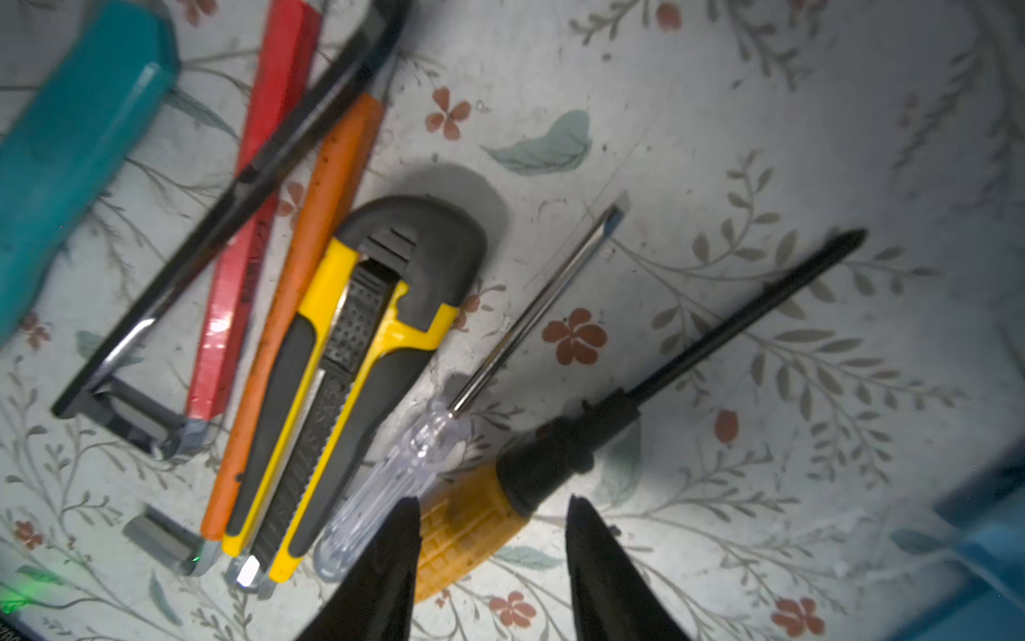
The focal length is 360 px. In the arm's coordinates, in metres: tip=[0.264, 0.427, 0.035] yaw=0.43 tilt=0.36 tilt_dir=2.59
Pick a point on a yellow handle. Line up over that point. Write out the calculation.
Yellow handle: at (472, 533)
Where the gripper would land: (495, 500)
Error right in the image ≈ -0.007 m
Error up in the image ≈ -0.010 m
Image right, in the arm's axes = (cos(yaw), sin(yaw)) = (cos(0.43), sin(0.43)) = (0.909, 0.417)
Image up, in the arm's axes = (-sin(yaw), cos(yaw)) = (-0.417, 0.909)
Move = error right · image right + error up · image up = -0.007 · (0.909, 0.417) + (-0.010) · (-0.417, 0.909) = (-0.002, -0.012) m
New position = tip + move = (0.264, 0.427) + (-0.002, -0.012) = (0.262, 0.415) m
Length of the move = √((-0.002)² + (-0.012)²) = 0.012 m
Already lined up (within 0.02 m)? 0.012 < 0.02, so yes
